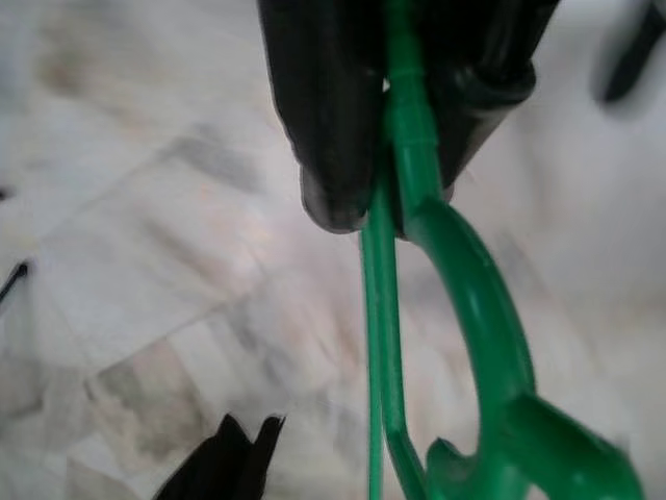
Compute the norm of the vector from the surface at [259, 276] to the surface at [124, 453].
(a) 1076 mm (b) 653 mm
(b) 653 mm
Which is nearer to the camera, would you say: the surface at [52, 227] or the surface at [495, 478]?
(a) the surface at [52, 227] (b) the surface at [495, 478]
(b) the surface at [495, 478]
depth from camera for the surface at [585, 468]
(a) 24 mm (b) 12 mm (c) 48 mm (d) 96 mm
(c) 48 mm
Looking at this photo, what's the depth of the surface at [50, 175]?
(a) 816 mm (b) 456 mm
(a) 816 mm
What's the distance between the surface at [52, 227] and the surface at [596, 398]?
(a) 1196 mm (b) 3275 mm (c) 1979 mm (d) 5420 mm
(a) 1196 mm
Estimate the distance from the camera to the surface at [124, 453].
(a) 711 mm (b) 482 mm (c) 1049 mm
(c) 1049 mm
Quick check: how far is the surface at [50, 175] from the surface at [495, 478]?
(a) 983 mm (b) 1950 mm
(a) 983 mm
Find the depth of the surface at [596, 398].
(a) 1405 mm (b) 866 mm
(b) 866 mm
